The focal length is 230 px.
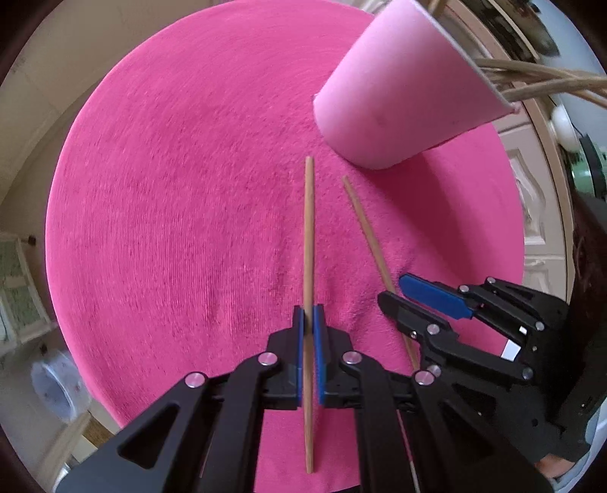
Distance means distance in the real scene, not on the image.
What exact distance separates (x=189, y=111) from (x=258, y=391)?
149 millimetres

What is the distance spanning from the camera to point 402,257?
0.162 m

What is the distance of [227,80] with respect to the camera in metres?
0.118

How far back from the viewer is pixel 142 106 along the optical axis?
0.324 feet

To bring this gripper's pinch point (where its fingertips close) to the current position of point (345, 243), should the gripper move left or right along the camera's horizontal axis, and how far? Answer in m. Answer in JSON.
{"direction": "right", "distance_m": 0.026}

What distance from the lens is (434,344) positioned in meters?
0.081

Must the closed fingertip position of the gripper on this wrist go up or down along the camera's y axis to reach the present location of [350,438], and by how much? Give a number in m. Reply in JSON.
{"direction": "down", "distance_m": 0.118}

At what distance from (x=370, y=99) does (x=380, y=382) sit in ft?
0.401

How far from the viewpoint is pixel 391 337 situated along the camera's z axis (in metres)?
0.158

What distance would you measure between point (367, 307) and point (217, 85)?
0.590 ft

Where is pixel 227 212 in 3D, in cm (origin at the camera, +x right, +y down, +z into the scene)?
(-4.1, -2.3, 12.1)

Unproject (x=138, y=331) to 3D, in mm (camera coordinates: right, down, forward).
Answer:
(-92, 42, 101)

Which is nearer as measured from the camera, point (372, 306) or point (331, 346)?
point (331, 346)

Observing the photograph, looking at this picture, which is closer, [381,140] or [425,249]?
[381,140]

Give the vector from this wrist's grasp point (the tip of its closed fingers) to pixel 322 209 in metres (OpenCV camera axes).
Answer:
(0.011, -0.062, 0.009)

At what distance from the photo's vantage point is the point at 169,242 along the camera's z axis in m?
0.109

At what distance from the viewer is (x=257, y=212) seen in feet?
0.415

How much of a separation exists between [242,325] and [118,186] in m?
0.108

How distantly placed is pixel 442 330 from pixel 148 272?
148 mm

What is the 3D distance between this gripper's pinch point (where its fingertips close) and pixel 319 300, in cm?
1.4

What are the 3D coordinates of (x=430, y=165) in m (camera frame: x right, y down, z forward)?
(0.113, -0.080, 0.177)

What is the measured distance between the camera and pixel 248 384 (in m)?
0.063

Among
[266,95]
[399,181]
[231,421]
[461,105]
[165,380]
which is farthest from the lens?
[399,181]

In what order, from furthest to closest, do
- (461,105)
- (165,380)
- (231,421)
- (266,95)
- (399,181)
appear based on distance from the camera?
(399,181)
(266,95)
(165,380)
(461,105)
(231,421)

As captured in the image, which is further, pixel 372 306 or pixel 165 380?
pixel 372 306

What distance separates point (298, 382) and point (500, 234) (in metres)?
0.316

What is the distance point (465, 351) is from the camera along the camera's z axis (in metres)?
0.071
